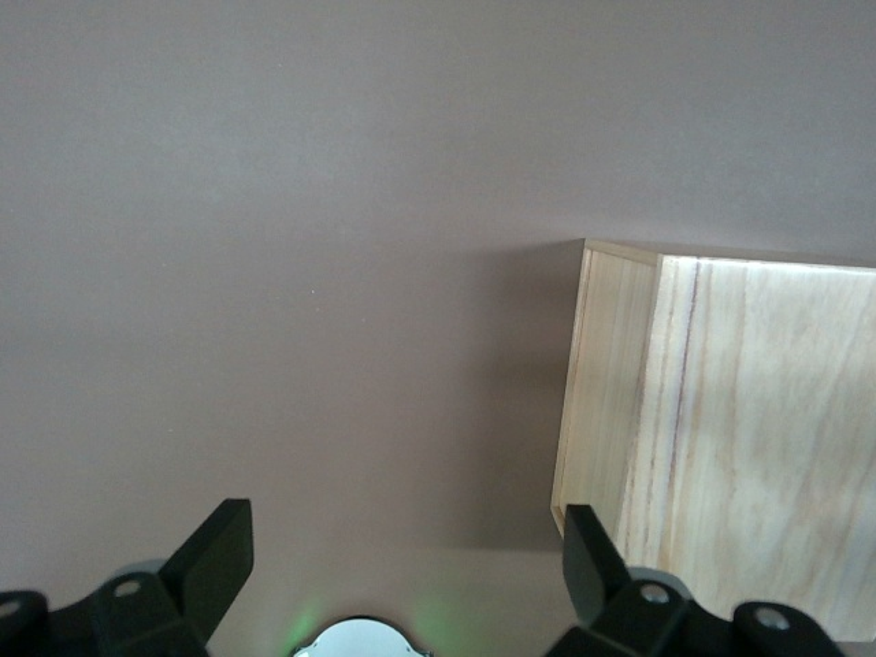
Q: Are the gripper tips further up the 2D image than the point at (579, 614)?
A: Yes
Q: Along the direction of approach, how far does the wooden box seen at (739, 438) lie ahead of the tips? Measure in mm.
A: 270 millimeters
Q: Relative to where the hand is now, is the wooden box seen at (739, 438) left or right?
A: Right
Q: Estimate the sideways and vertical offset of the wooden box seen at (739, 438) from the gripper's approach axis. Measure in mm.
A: 257 millimeters to the right and 48 millimeters down
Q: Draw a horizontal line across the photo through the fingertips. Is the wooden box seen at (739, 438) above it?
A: Yes
